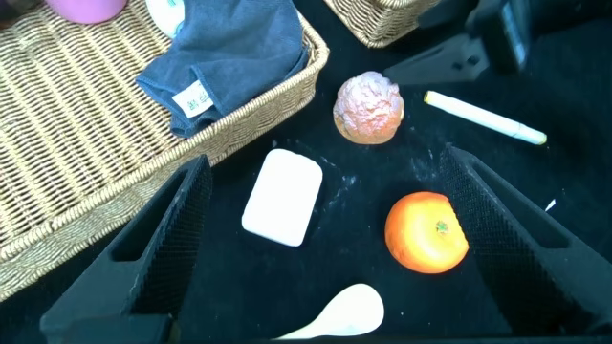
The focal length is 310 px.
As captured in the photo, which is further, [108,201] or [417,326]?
[417,326]

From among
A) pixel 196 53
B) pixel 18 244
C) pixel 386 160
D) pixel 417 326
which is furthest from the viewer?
pixel 386 160

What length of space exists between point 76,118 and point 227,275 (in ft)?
0.698

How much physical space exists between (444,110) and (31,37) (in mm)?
467

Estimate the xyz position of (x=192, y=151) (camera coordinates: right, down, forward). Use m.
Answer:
(-0.089, -0.016, 0.257)

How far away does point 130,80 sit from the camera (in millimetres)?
322

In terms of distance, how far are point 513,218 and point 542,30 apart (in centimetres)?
19.1

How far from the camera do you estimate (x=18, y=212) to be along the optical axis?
0.875 feet

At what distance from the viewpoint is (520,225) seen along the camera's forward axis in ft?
0.267

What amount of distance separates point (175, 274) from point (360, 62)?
0.358m

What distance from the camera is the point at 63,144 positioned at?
0.291 meters

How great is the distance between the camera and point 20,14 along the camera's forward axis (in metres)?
0.327

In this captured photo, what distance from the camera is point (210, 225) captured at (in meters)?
0.292

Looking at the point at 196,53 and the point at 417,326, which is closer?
the point at 417,326

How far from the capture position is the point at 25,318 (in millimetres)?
248

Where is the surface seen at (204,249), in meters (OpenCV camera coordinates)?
(-0.088, 0.073, 0.284)

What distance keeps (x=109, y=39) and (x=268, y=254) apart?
0.288 metres

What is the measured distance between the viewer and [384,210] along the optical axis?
32.1 centimetres

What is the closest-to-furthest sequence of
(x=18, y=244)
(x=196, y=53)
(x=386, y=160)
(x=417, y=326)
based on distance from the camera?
(x=18, y=244) < (x=417, y=326) < (x=196, y=53) < (x=386, y=160)

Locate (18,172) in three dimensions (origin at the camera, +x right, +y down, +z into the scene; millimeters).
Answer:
(-255, 1, 277)

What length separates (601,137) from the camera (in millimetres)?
395

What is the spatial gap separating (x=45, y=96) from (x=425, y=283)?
0.418 m

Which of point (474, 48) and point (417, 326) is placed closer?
point (474, 48)
